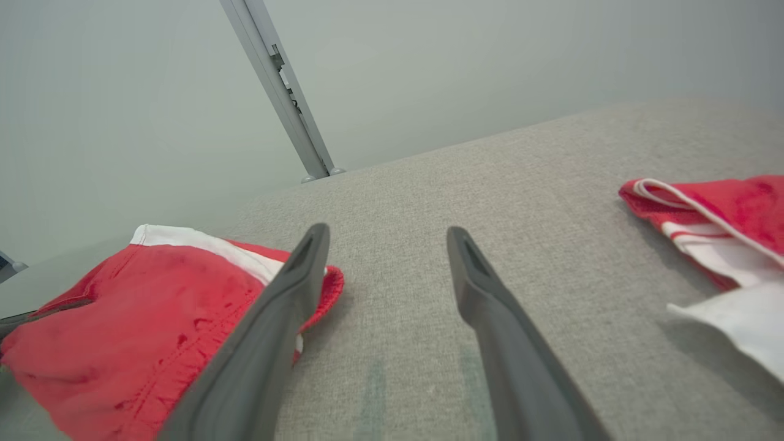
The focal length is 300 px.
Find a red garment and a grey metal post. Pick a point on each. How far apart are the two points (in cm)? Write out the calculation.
Red garment: pixel (722, 220), depth ≈ 13.0 cm
Grey metal post: pixel (275, 86), depth ≈ 56.5 cm
Gap in the image plane ≈ 44.4 cm
Depth gap = 56.5 − 13.0 = 43.5 cm
Total distance = √(gap in the image plane² + depth gap²) = √(44.4² + 43.5²) = 62.2 cm
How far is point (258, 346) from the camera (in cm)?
6.4
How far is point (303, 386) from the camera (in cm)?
15.4
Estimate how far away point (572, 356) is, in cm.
13.2
